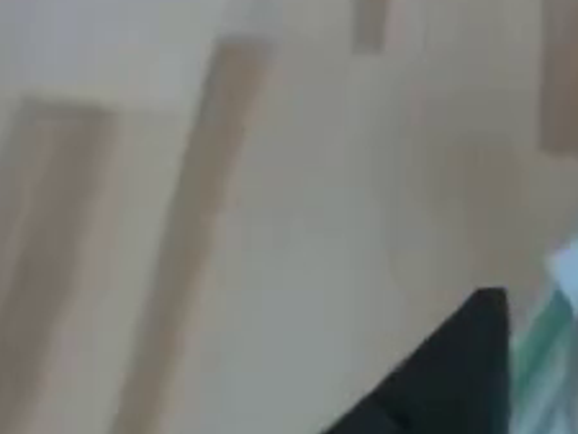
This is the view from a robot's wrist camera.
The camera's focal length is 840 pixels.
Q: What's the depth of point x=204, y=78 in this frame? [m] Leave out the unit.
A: 0.233
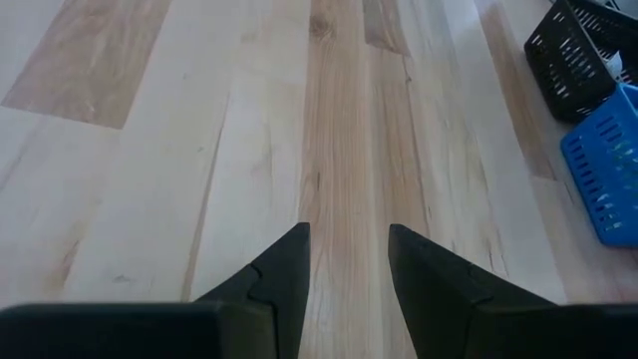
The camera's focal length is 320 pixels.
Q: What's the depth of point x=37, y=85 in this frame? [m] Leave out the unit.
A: 0.145
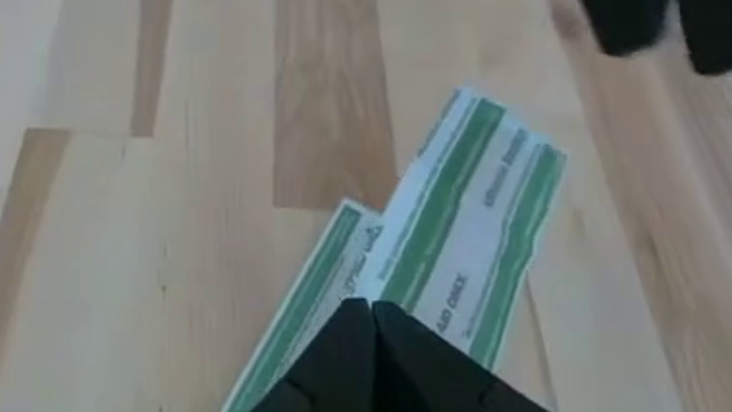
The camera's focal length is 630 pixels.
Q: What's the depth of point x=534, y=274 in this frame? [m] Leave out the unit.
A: 0.227
